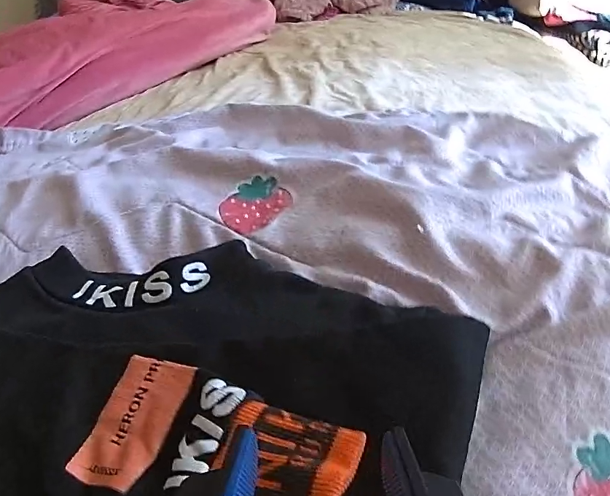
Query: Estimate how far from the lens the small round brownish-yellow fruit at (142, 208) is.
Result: The camera can't see the small round brownish-yellow fruit from here.
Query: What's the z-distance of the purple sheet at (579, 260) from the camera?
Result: 24.3 centimeters
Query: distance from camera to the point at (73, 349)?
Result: 22.2 centimeters
